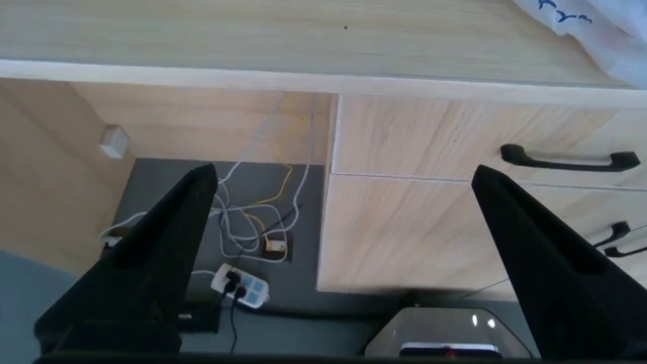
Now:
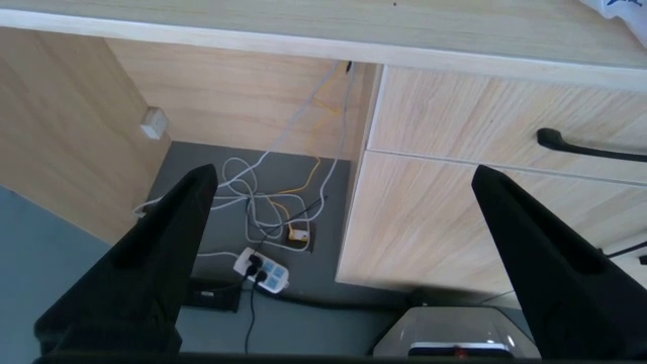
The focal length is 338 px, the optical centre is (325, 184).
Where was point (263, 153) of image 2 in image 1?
[233, 164]
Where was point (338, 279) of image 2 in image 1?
[319, 288]
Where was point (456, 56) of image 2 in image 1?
[412, 83]
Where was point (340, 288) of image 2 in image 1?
[322, 298]
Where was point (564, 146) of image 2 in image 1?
[526, 160]
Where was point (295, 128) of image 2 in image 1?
[264, 138]
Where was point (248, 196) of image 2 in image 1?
[221, 210]
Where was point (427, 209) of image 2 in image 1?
[399, 222]
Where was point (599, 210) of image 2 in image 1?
[566, 213]
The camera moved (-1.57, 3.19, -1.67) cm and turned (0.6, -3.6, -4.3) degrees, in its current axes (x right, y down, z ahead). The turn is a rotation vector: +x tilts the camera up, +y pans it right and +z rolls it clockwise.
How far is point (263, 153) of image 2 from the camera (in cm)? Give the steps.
Match in image 1: (233, 164)
Lens distortion: small
Corrected for the turn = (233, 164) rotated by (-0.6, 3.6, 4.3) degrees = (257, 162)
Shift in y = 162 − 153 = 9 px, too small to triangulate
Estimated depth ≈ 119.7 cm
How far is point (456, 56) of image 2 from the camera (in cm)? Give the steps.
Match in image 1: (412, 83)
Lens distortion: small
Corrected for the turn = (412, 83) rotated by (-0.6, 3.6, 4.3) degrees = (442, 93)
Shift in y = 93 − 56 = 37 px
Pixels from centre = 93 − 184 = -91 px
Depth = (focal length × move down − pixels from centre × move ahead) ÷ shift = (338 × 3.19 − (-91) × (-1.67)) ÷ 37 = (1078.22 − 151.97) ÷ 37 = 926.25 ÷ 37 = 25.0 cm
